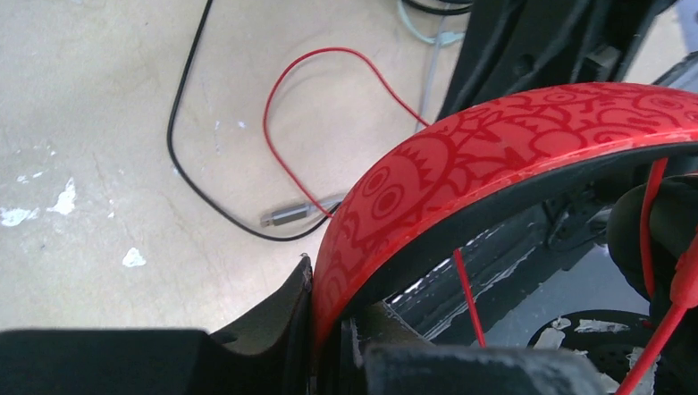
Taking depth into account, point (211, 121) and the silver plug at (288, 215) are 110mm apart.
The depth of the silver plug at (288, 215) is 369mm.
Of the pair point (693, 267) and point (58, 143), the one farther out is point (58, 143).
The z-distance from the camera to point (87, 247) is 324mm.
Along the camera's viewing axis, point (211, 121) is 350mm out.
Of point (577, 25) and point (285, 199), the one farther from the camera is point (285, 199).
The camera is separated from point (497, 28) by 166mm.
